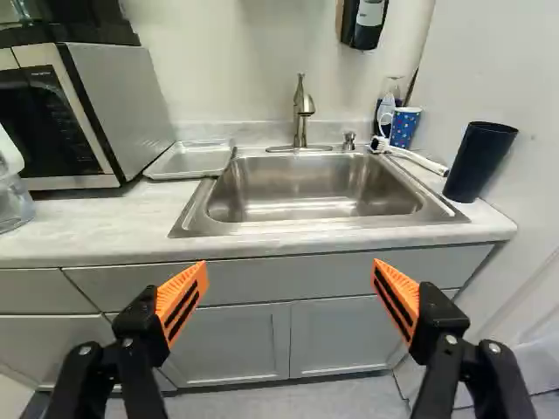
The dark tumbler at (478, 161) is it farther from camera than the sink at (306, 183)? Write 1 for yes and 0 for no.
0
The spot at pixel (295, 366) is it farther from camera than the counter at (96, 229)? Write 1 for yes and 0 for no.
1
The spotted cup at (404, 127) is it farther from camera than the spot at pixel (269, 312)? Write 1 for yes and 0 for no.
1
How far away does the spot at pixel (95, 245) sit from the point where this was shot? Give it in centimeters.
around 38.7 cm
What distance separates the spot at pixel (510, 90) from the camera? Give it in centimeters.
around 41.6 cm
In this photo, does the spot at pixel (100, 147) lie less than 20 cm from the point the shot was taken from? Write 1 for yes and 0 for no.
0
